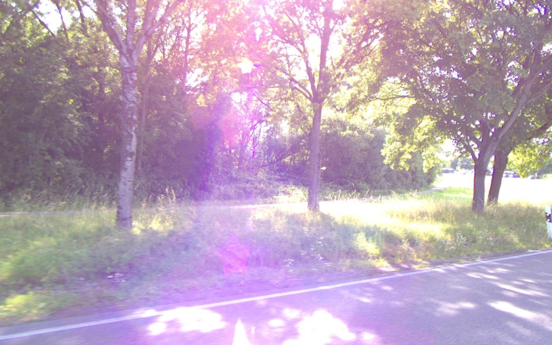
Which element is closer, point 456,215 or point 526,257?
point 526,257

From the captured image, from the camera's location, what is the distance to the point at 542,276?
712cm

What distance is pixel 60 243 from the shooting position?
680cm

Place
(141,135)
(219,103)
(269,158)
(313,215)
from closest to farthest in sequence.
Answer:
(313,215), (141,135), (219,103), (269,158)

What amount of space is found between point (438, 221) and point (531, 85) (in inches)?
414

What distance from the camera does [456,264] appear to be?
7945 mm

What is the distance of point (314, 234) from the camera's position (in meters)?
9.17

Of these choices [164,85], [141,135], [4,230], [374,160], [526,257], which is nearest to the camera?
[4,230]

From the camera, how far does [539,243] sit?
36.9 ft

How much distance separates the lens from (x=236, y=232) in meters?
9.43

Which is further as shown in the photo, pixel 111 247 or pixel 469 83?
pixel 469 83

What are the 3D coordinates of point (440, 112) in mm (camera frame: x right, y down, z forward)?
(7814, -2766, 20182)

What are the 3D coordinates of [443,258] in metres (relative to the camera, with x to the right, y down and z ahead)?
(3.46, 1.72, 8.72)

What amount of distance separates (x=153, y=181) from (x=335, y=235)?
14402mm

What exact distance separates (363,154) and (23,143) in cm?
3535

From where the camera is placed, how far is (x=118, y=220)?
32.2 feet

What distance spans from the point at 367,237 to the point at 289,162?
30308 millimetres

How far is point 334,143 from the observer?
38.4 m

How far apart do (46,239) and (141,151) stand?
14920mm

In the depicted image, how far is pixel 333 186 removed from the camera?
36.4 meters

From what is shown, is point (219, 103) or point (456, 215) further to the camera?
point (219, 103)

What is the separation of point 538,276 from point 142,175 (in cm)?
1776

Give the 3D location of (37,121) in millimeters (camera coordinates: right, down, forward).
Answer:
(-9703, -1973, 16148)
